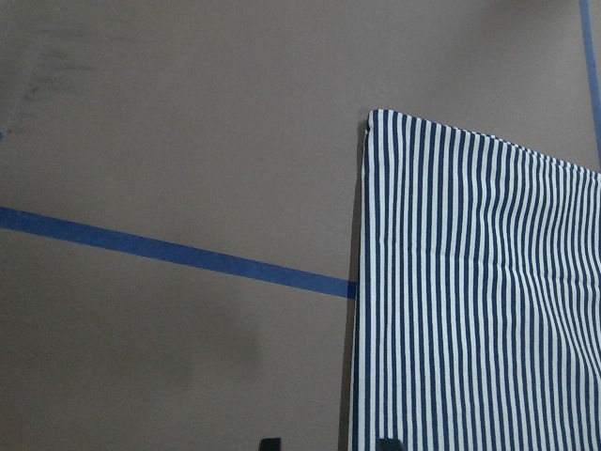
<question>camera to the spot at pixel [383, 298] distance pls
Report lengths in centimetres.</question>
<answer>roughly 24.8 centimetres</answer>
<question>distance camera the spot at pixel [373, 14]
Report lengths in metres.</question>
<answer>roughly 0.318 metres</answer>
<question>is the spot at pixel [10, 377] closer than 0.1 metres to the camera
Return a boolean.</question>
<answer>false</answer>
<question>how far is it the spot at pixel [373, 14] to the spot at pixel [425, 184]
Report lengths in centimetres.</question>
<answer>roughly 13.5 centimetres</answer>
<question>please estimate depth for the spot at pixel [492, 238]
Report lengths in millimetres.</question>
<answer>roughly 284 millimetres</answer>
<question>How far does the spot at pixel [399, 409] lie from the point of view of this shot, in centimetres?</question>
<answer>roughly 23.5 centimetres</answer>
